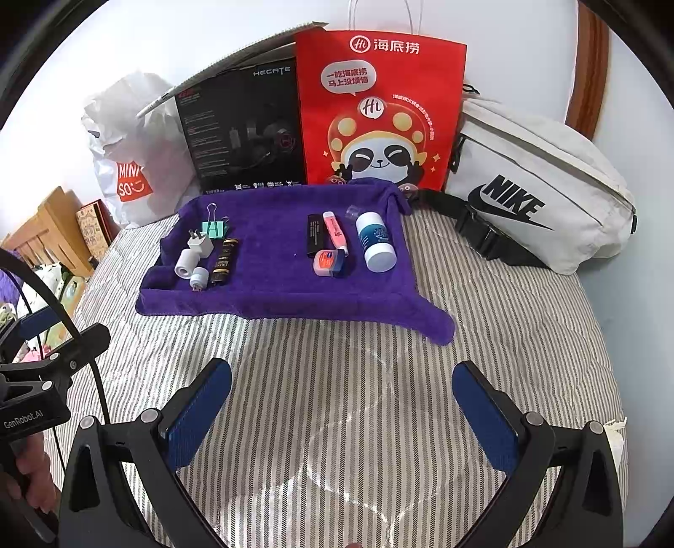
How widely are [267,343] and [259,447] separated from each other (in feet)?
0.353

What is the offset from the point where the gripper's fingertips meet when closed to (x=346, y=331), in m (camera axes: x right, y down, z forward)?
(0.003, 0.010, 0.134)

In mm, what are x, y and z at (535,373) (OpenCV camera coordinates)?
(216, 97, 218)

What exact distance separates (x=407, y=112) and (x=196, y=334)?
0.397m

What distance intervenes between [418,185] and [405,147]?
0.237 feet

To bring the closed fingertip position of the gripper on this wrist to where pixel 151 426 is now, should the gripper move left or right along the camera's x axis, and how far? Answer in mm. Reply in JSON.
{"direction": "left", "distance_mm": 60}

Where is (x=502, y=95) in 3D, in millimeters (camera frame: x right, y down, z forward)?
(239, -284, 250)

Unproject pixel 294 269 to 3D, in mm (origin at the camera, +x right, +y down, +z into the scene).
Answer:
(-58, -19, 311)

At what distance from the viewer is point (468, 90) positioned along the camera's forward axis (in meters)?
0.278

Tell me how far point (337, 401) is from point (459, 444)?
12.2 cm

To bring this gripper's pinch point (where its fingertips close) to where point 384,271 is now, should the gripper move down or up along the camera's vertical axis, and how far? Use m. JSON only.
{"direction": "up", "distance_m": 0.054}

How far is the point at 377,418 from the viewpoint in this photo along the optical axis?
20.7 cm

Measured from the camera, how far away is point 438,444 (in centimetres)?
18.7

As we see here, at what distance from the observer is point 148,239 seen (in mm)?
377

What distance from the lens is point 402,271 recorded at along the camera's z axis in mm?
269

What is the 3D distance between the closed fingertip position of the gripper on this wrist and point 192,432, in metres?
0.082

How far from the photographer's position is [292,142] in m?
0.355

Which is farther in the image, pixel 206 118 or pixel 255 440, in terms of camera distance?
pixel 206 118

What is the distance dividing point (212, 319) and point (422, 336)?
0.236m

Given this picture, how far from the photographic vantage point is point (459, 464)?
17.3 cm

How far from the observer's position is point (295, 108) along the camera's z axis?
0.309 meters

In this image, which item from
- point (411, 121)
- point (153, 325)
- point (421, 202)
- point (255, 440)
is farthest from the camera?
point (421, 202)

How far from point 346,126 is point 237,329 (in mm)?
305

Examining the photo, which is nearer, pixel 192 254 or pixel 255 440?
pixel 255 440

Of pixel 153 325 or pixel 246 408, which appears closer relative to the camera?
pixel 246 408

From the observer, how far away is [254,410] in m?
0.212

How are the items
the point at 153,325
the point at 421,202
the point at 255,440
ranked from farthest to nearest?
the point at 421,202
the point at 153,325
the point at 255,440
